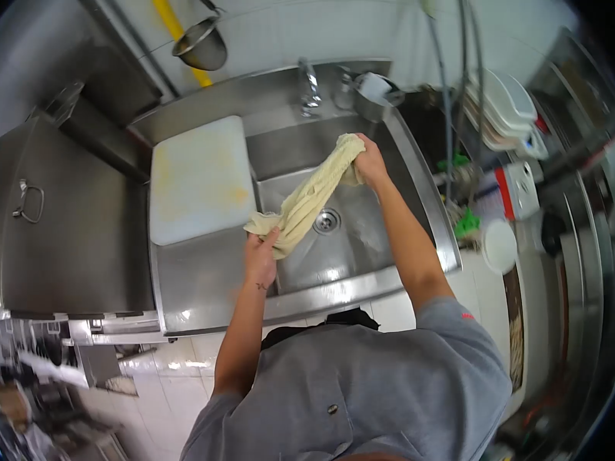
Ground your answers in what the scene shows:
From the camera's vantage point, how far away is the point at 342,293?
57.9 cm

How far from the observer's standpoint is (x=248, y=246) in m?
0.460

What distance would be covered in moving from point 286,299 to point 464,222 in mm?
898

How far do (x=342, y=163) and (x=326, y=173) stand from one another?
0.039 m

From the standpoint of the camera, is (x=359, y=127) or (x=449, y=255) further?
(x=359, y=127)

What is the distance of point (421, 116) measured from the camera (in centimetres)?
109.6

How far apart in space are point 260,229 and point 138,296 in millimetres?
515

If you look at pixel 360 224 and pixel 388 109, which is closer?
pixel 388 109

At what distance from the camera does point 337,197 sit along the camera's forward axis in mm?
955

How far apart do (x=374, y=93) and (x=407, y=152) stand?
0.722 ft

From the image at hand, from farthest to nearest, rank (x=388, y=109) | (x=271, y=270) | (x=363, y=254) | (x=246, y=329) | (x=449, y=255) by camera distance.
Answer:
(x=363, y=254) > (x=388, y=109) > (x=449, y=255) > (x=271, y=270) > (x=246, y=329)

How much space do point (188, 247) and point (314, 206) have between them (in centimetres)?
44.3

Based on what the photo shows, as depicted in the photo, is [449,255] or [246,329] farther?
[449,255]

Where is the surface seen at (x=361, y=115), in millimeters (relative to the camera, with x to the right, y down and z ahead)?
(194, -403, 741)

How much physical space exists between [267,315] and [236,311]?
0.558 ft

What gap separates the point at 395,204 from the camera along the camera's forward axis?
1.469ft

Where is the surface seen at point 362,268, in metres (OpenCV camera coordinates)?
(0.215, 0.147, 0.893)

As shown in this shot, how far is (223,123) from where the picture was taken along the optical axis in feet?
2.240

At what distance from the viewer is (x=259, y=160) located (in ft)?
3.434

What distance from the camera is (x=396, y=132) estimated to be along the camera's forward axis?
0.695 metres

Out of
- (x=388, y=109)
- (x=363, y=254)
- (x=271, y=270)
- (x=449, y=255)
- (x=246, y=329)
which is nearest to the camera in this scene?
(x=246, y=329)

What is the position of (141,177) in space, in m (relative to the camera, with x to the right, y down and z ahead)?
(-0.619, -0.206, 0.713)

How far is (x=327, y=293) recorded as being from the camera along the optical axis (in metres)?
0.578
